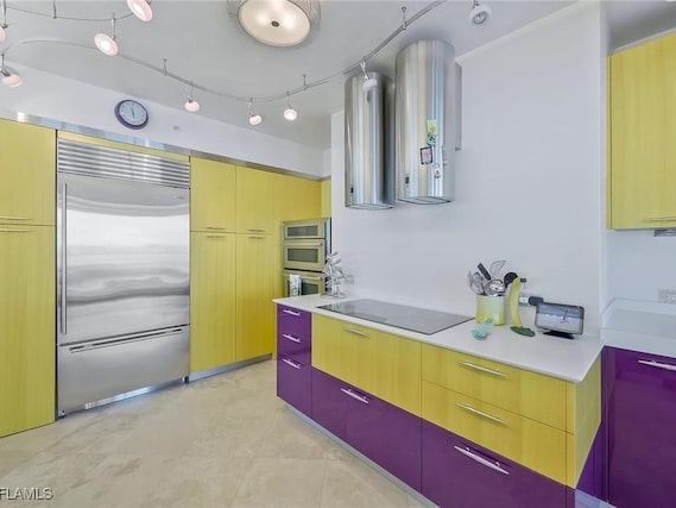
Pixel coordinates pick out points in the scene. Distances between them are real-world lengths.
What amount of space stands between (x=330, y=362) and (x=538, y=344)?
48.3 inches

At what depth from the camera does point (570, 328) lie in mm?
1428

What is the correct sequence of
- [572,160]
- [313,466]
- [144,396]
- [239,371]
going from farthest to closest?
[239,371] → [144,396] → [313,466] → [572,160]

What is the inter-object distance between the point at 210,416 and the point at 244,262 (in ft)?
4.98

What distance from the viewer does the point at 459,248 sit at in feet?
6.63

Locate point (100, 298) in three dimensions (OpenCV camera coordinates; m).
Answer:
(-1.92, 0.36, 2.54)

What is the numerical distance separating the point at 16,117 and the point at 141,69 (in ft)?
2.98

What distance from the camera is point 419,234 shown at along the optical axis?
2.24m

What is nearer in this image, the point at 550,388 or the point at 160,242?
the point at 550,388

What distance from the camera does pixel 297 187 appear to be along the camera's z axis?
384cm

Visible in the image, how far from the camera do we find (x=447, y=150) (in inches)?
71.7

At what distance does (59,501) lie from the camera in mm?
1675

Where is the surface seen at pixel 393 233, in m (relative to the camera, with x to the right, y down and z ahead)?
(0.46, -0.16, 2.42)

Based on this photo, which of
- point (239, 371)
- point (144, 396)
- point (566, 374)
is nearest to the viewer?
point (566, 374)

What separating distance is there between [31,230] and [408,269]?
2768 mm

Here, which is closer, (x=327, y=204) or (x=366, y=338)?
(x=366, y=338)

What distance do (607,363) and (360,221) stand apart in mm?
1878

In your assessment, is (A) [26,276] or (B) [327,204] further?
(B) [327,204]

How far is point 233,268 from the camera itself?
10.8ft

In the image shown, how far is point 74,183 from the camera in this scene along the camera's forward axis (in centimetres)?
242

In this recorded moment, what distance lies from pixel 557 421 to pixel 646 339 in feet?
2.25

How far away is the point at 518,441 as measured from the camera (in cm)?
119

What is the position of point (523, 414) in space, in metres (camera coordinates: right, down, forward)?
(0.74, 0.64, 1.17)
